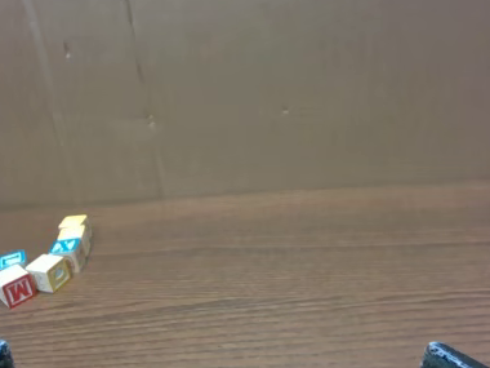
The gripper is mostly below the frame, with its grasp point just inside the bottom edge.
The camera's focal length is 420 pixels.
how much distance between gripper fingers and the small cube at (16, 289)
(in metres)
0.406
